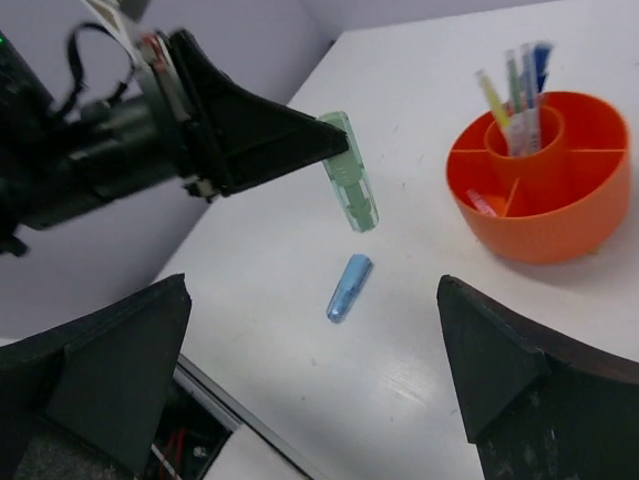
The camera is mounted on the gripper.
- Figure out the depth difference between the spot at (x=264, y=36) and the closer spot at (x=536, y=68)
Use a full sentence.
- From the camera, the spot at (x=264, y=36) is more distant than the spot at (x=536, y=68) by 49.4 cm.
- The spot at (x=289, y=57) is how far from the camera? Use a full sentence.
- The spot at (x=289, y=57) appears at a camera distance of 90.9 cm.
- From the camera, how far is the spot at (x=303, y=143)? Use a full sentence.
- Measured from the camera, the spot at (x=303, y=143) is 27.8 cm away.
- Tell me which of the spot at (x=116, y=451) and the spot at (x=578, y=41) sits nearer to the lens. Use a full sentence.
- Of the spot at (x=116, y=451) and the spot at (x=578, y=41), nearest the camera position is the spot at (x=116, y=451).
